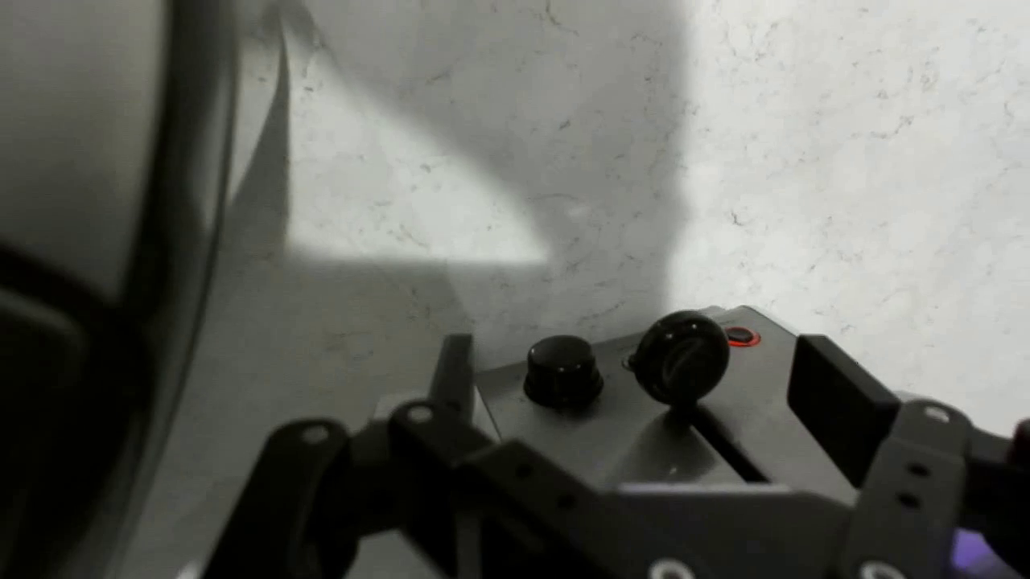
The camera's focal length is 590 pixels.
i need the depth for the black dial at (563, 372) About 0.211m
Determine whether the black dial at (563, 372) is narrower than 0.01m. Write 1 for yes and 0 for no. 0
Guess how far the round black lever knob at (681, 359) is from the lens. About 0.192m
